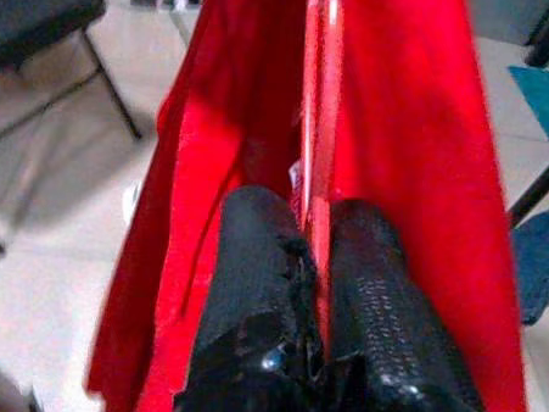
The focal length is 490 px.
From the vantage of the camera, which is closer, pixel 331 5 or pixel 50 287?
pixel 331 5

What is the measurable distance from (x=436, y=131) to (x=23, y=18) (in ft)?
2.981

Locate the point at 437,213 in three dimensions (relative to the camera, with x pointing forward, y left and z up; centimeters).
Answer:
(9.1, -3.0, -0.1)

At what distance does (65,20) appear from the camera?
83.8 cm

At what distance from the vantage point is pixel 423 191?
9.3 cm

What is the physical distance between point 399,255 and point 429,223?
21 millimetres

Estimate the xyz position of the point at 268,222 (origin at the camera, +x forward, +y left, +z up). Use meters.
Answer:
(0.078, 0.001, -0.003)

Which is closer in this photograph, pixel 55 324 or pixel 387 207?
pixel 387 207

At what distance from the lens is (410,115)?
9.6 cm

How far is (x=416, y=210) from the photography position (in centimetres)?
9.4

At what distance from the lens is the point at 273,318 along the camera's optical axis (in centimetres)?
6.1

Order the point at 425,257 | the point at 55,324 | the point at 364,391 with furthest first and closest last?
the point at 55,324
the point at 425,257
the point at 364,391

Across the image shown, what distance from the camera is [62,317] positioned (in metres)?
0.862

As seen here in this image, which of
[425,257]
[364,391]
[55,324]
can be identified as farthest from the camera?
[55,324]

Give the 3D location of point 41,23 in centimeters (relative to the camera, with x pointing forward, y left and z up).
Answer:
(81.2, 40.1, 31.4)

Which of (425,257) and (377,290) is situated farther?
(425,257)

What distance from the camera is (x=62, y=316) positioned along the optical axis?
86.3cm

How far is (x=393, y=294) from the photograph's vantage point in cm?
6.5

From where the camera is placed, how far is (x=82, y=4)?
85.9 centimetres

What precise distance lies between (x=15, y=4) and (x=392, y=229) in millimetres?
961

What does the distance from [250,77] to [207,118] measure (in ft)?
0.068

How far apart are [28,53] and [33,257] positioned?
15.10 inches
